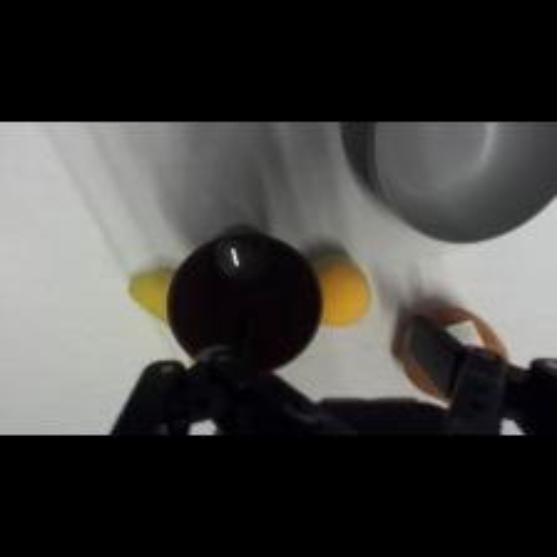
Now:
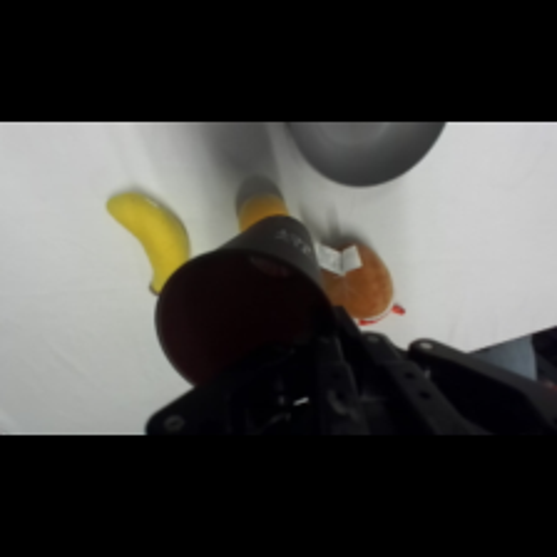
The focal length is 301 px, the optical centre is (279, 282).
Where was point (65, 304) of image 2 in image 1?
[75, 412]
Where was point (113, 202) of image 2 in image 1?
[136, 285]
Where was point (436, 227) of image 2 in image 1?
[545, 277]
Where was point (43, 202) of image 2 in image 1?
[46, 290]
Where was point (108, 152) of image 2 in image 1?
[128, 222]
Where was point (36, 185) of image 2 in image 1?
[36, 270]
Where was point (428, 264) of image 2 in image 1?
[535, 323]
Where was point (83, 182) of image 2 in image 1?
[96, 261]
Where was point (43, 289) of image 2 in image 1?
[47, 396]
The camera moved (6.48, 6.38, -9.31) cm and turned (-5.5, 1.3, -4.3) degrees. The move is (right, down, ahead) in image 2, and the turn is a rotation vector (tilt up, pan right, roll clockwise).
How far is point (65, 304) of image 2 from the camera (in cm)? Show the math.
Same point in image 1: (75, 412)
Lens distortion: small
Corrected for the turn = (75, 412) rotated by (5.5, -1.3, 4.3) degrees = (64, 365)
Disparity in y = 365 - 304 = 61 px
Pixels from centre = 365 - 282 = 83 px
Depth = (focal length * move down - pixels from centre * move ahead) / disparity = (301 * 6.38 - 83 * (-9.31)) / 61 = (1920.38 - (-772.73)) / 61 = 2693.11 / 61 = 44.1 cm
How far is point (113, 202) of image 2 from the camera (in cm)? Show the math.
Same point in image 1: (136, 285)
Lens distortion: small
Corrected for the turn = (136, 285) rotated by (5.5, -1.3, 4.3) degrees = (128, 245)
Disparity in y = 245 - 202 = 43 px
Pixels from centre = 245 - 282 = -37 px
Depth = (focal length * move down - pixels from centre * move ahead) / disparity = (301 * 6.38 - (-37) * (-9.31)) / 43 = (1920.38 - 344.47) / 43 = 1575.91 / 43 = 36.6 cm
